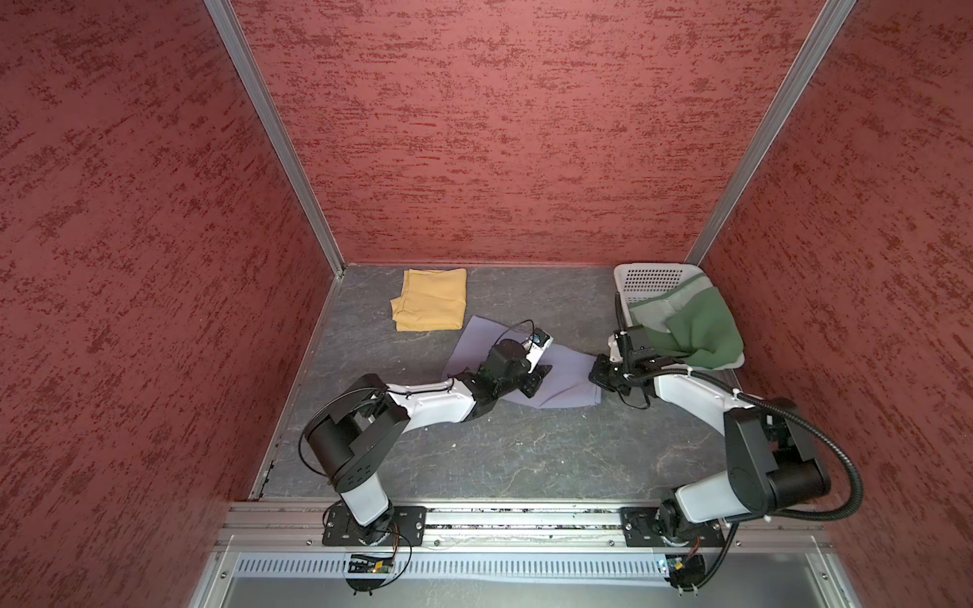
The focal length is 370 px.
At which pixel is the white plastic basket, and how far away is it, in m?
(633, 282), 1.144 m
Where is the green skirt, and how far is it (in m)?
(693, 318), 1.002 m
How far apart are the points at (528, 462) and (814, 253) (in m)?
0.777
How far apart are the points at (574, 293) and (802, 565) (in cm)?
80.3
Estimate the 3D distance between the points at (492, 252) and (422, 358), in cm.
44.2
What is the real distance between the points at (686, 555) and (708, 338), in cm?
49.8
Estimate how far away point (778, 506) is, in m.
0.438
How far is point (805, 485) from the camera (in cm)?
44.4
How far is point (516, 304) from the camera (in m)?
1.153
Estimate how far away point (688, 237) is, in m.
1.201
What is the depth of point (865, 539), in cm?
67.3
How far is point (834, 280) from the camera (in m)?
0.745
